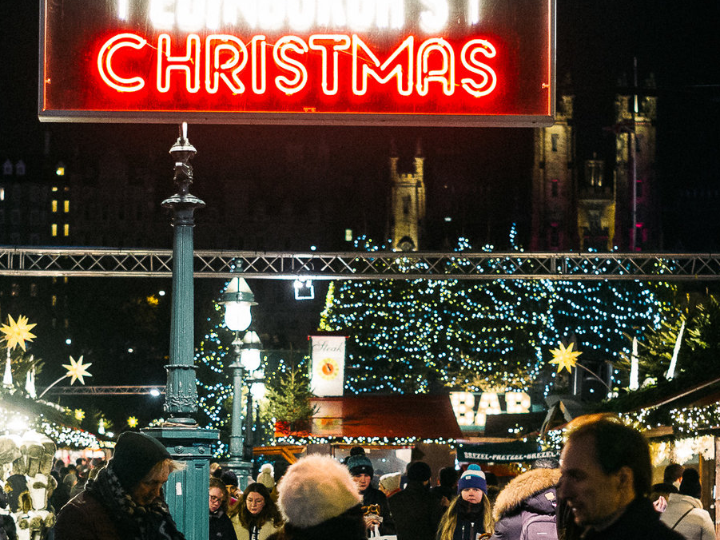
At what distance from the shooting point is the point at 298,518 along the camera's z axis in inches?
215

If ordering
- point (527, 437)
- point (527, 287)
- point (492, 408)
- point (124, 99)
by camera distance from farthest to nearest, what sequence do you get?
point (527, 287)
point (492, 408)
point (527, 437)
point (124, 99)

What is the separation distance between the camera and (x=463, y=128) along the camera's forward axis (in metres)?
7.91

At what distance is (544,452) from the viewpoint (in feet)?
98.3

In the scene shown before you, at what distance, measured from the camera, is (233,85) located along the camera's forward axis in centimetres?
771

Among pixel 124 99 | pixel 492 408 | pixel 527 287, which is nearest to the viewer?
pixel 124 99

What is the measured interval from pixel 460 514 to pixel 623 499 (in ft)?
28.5

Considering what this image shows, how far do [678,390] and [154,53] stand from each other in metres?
15.5

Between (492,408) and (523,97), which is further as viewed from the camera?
(492,408)

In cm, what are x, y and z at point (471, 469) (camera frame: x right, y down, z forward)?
(103, 185, 1333)

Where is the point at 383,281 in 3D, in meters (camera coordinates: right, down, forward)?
(0.61, 0.32, 37.60)

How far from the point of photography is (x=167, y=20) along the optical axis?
7719 mm

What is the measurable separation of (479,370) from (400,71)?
4883cm

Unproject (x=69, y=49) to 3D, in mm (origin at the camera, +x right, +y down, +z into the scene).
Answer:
(-1522, -1150, 7661)

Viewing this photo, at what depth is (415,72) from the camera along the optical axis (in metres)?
7.72

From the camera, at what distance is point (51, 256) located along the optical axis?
39.3 meters

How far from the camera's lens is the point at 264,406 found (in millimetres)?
72030

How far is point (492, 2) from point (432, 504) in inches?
283

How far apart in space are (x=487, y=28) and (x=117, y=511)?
3353 millimetres

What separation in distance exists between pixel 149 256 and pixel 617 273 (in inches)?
486

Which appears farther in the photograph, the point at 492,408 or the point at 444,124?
the point at 492,408

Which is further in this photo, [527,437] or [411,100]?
[527,437]

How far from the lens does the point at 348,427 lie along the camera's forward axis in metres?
33.8
